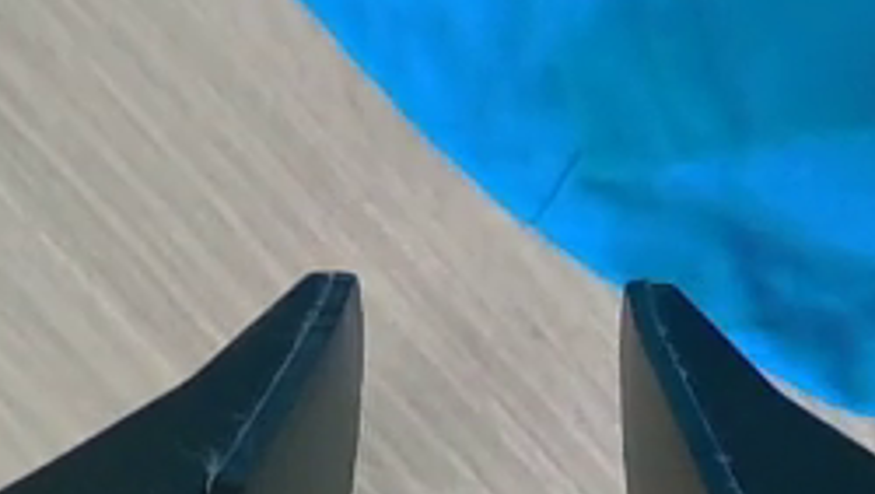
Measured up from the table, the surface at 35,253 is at 0.0 cm.
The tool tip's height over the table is 5.6 cm.
